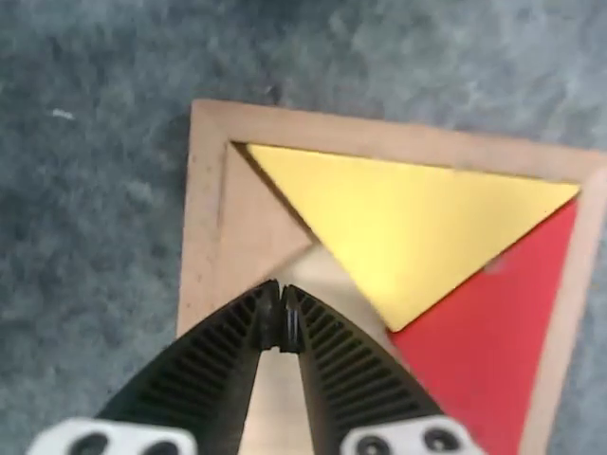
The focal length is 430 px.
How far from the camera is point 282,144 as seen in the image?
0.119 m

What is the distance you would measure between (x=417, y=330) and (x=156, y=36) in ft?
0.371

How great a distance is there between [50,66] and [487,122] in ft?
0.398

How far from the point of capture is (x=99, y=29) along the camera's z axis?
0.111 metres

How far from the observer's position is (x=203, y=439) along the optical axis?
0.248 ft

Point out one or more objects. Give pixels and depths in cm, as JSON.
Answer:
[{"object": "yellow triangle", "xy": [408, 213], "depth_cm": 12.7}, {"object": "red triangle", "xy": [479, 364], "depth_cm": 13.9}]

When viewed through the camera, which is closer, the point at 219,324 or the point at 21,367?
the point at 219,324

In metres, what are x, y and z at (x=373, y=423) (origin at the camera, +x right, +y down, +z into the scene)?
(0.011, 0.036, 0.079)

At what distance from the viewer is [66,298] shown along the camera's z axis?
0.124 metres

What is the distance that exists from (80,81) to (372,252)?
9.3cm

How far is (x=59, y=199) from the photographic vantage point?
0.118 metres

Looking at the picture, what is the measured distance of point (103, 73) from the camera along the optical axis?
11.3 centimetres

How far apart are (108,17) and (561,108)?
13.0 cm

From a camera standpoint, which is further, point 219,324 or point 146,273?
point 146,273

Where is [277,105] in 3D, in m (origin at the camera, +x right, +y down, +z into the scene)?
(-0.010, -0.034, 0.120)

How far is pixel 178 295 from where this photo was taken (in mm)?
128

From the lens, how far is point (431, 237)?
0.422 ft
